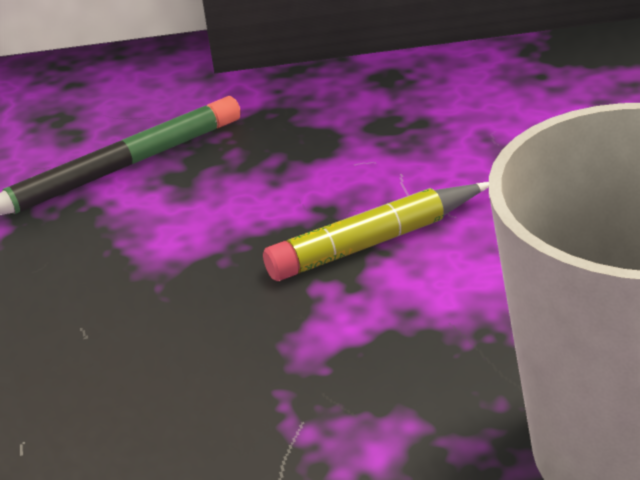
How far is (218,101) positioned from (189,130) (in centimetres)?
1.9

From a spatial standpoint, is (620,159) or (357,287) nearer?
(620,159)

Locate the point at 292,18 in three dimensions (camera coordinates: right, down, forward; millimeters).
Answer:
(-12, -97, 522)

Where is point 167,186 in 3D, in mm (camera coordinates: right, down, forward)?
(-59, -21, 461)

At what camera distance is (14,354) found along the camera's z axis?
0.386 m

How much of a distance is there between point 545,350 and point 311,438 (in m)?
0.089

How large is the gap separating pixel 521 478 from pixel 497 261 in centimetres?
9.8

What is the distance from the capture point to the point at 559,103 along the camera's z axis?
48.4 cm

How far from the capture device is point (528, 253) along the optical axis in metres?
0.264

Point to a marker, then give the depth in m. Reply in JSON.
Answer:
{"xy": [364, 230], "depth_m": 0.408}

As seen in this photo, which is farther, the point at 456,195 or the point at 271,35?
the point at 271,35

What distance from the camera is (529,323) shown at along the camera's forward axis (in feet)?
0.922

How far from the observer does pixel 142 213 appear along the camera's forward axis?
44.7 centimetres

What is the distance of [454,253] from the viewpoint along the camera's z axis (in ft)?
1.340

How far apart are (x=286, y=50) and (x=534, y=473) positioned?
0.869 feet

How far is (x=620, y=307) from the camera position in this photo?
25.5 centimetres

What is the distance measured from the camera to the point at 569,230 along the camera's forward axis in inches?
12.51
